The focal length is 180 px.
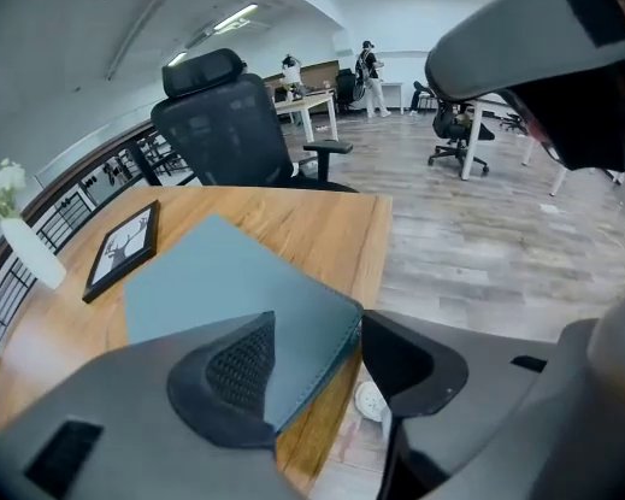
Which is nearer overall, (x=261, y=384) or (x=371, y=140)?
(x=261, y=384)

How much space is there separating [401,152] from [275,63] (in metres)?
4.35

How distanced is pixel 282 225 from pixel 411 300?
891 millimetres

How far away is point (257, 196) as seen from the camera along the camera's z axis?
26.6cm

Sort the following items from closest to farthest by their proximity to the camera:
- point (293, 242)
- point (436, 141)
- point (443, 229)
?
point (293, 242), point (443, 229), point (436, 141)

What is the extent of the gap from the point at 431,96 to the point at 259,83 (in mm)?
4651

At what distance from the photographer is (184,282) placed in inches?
5.39

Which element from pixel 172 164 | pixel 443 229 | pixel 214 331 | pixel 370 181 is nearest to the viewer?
pixel 214 331

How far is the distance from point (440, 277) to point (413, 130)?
2.90 m

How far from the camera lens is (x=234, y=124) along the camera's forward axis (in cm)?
63.7

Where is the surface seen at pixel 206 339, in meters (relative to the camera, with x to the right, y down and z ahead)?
(-0.040, 0.035, 0.062)

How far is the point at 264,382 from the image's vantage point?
0.09 meters

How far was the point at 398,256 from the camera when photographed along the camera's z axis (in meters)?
1.05

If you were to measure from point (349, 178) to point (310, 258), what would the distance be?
69.81 inches

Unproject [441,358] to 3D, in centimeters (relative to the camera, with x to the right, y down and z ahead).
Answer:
(4.0, 3.6, 4.7)

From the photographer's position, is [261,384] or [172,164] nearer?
[261,384]

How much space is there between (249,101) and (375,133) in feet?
8.99

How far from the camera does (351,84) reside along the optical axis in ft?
10.62

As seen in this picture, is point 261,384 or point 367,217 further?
point 367,217

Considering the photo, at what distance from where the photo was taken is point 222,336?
66 mm

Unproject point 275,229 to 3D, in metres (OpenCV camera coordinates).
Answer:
(-0.043, -0.023, 0.205)

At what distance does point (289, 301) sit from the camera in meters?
0.13

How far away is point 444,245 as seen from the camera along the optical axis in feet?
3.31
